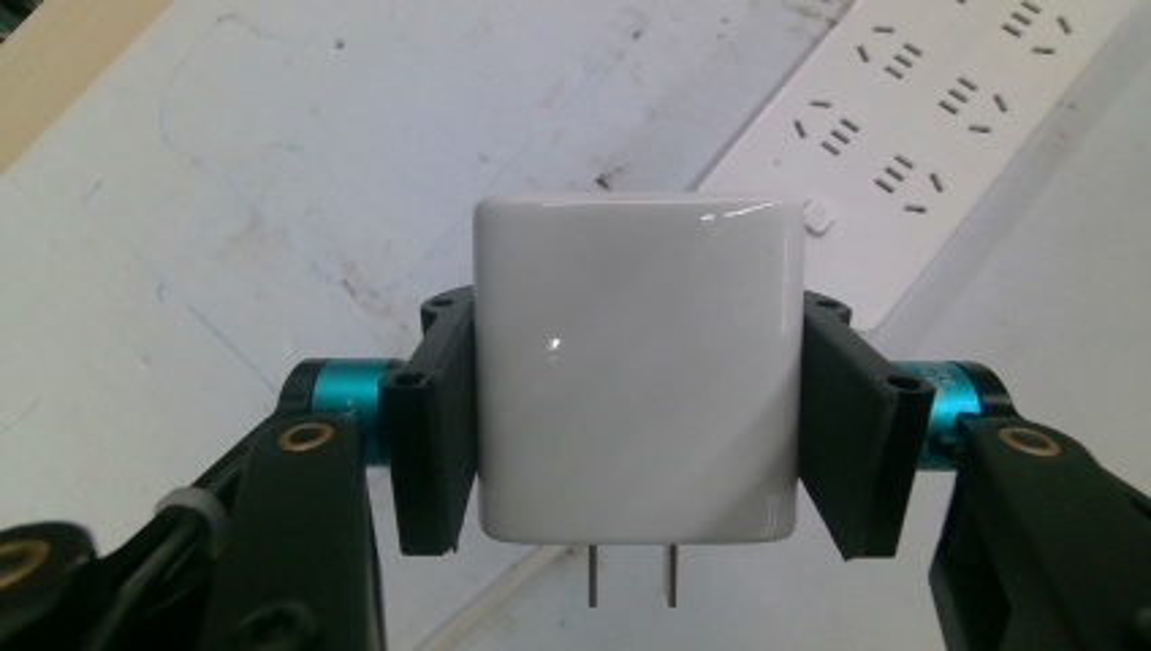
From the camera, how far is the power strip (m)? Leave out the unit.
0.230
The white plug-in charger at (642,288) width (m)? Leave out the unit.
0.048
